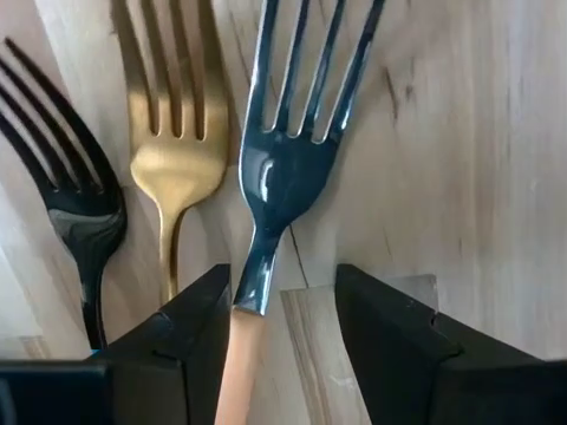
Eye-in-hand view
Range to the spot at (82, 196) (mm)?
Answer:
About 106 mm.
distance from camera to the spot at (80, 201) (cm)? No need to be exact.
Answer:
About 11 cm.
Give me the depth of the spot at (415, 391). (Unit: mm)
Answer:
About 68 mm.
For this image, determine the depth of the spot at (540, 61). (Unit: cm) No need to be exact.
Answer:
About 9 cm.
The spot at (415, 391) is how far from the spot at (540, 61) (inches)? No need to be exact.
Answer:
About 3 in.
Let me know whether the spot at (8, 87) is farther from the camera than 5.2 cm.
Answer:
Yep.
